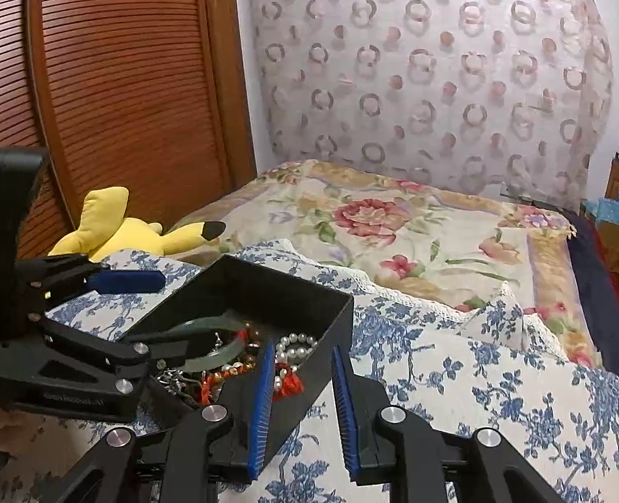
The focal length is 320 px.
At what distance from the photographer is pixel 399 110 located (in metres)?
1.75

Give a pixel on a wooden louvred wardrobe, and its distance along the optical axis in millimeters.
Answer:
(100, 84), 699 millimeters

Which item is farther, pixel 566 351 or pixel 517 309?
pixel 566 351

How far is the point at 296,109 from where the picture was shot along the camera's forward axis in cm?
202.5

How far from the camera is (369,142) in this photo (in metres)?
1.94

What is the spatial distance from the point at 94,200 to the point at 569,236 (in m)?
1.42

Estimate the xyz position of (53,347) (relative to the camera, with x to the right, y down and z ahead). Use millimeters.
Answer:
(-118, 42, 105)

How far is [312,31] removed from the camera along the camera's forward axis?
1674 millimetres

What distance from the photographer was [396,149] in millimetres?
1883

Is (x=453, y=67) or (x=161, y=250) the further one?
(x=453, y=67)

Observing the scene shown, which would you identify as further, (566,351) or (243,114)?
(243,114)

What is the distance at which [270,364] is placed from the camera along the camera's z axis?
105mm

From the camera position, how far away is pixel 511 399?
0.599 ft

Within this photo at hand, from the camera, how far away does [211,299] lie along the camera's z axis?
0.27 m

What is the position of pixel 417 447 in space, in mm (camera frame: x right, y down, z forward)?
(26, 46, 62)

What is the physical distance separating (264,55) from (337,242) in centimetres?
169.8

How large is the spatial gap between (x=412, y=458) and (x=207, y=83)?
4.423 feet

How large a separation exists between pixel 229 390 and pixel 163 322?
0.17 m
